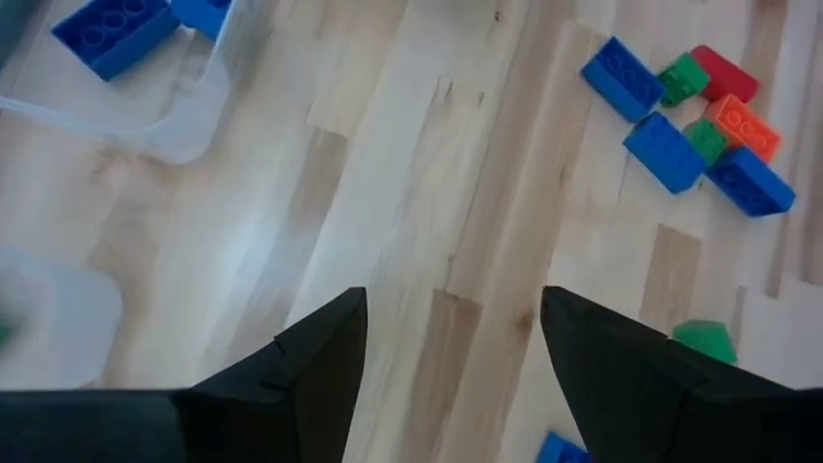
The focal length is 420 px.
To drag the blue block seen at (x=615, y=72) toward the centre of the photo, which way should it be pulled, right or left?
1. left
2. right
1.
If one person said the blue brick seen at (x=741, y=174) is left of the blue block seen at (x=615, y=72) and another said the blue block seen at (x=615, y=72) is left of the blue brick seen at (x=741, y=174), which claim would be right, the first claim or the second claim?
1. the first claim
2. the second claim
2.
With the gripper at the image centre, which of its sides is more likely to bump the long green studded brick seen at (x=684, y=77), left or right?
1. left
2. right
2.
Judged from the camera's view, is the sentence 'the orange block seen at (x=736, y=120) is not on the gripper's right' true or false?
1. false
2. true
1.
